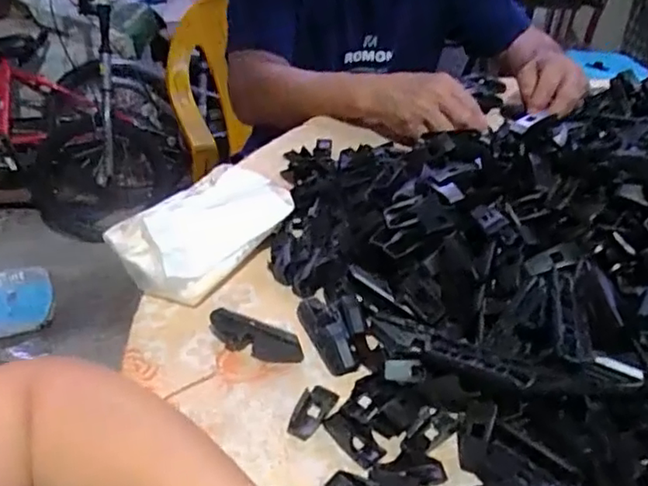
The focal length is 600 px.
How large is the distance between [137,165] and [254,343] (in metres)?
1.608

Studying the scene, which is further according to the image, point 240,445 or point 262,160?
point 262,160

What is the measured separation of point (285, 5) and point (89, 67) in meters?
0.950

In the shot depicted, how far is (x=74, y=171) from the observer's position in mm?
1802

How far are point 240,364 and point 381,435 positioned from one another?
10.8 cm

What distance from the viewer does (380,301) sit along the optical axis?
435 mm

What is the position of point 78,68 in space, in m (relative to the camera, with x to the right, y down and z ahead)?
(-0.716, -0.509, 1.776)

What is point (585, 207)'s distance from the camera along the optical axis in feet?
1.433

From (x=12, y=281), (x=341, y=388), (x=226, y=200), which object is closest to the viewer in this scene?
(x=341, y=388)

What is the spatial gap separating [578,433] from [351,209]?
24.7 cm

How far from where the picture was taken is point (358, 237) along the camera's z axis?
0.473 metres

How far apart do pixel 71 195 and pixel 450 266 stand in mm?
1628

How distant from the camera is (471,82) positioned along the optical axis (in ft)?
2.836

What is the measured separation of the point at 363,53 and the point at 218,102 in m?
1.011

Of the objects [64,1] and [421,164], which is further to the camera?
[64,1]

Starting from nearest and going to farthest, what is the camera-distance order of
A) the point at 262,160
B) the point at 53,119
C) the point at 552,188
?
the point at 552,188 < the point at 262,160 < the point at 53,119

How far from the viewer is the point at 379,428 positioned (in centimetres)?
37.5

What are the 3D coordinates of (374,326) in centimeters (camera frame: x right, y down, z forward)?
(3.7, 6.1, 44.1)

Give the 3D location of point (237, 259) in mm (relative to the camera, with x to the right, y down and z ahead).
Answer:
(-69, 13, 481)

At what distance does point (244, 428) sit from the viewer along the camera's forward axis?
370mm

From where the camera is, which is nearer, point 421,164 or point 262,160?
point 421,164

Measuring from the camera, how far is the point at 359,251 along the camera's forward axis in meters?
0.464

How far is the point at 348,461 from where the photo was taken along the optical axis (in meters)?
0.356
